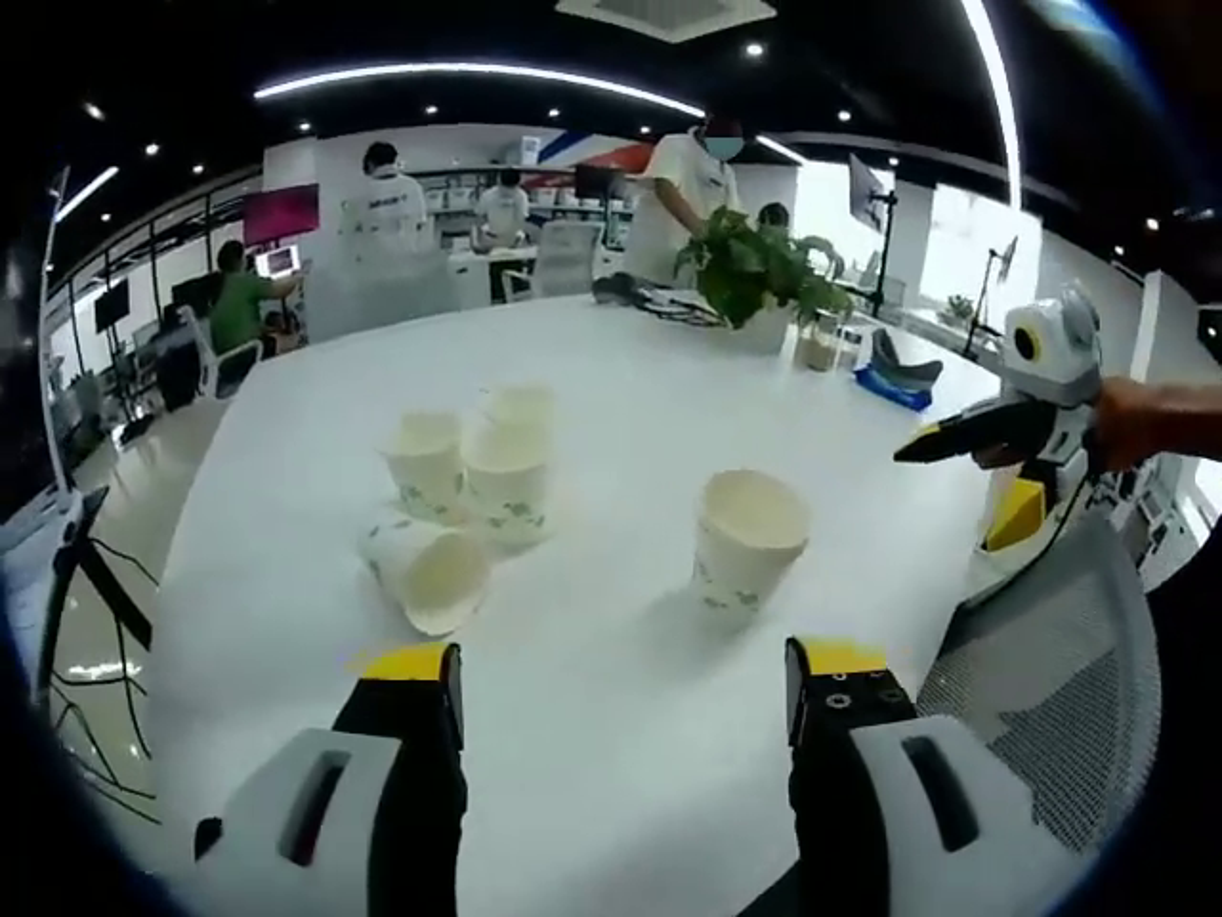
width (the white paper cup near (506, 453)) (meters): 0.06
the green plant near (749, 268) depth value (meters): 0.68
the white paper cup near (506, 453) depth (from camera) (meters): 0.29
the white paper cup near (506, 453) measured length (meters): 0.09
